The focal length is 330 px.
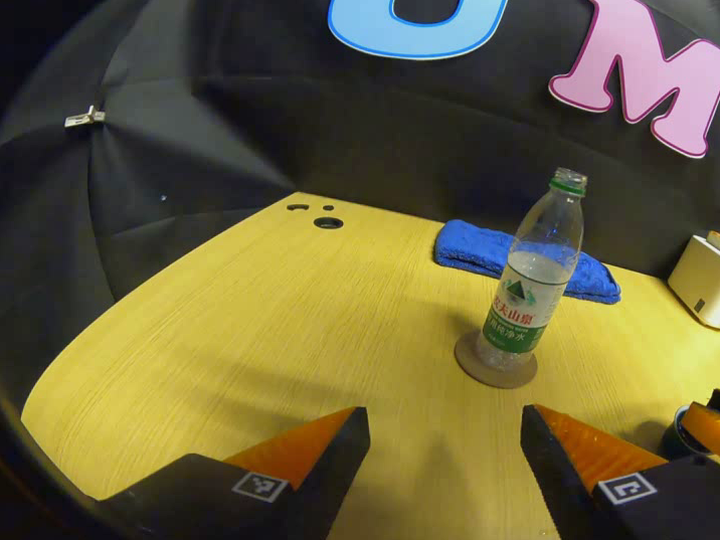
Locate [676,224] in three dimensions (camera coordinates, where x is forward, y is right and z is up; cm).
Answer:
(42.0, 64.6, 11.2)

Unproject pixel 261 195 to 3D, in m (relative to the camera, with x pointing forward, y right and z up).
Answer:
(0.652, -0.217, 0.174)

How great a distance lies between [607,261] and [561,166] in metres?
0.282

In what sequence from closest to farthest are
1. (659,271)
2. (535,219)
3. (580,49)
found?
(535,219), (580,49), (659,271)

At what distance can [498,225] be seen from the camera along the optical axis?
0.569 meters

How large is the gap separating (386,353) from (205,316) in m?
0.209

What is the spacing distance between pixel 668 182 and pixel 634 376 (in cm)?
43.8

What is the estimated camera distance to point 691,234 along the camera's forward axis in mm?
417

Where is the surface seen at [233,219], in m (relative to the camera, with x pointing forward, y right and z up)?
(0.638, -0.272, 0.115)

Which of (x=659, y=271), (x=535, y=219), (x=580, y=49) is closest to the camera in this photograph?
(x=535, y=219)

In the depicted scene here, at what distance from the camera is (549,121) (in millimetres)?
403

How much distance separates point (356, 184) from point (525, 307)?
0.452 metres

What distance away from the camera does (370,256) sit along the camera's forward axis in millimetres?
483

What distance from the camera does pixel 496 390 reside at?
277 millimetres

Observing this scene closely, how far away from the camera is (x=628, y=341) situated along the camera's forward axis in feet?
1.109

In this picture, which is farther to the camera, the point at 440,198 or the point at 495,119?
the point at 440,198

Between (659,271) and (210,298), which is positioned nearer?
(210,298)

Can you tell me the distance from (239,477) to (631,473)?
12.8cm

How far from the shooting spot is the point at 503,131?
446mm

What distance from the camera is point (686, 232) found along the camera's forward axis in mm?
421

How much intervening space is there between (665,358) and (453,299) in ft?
1.163

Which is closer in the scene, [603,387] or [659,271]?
[603,387]

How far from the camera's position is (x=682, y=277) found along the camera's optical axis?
0.451 meters
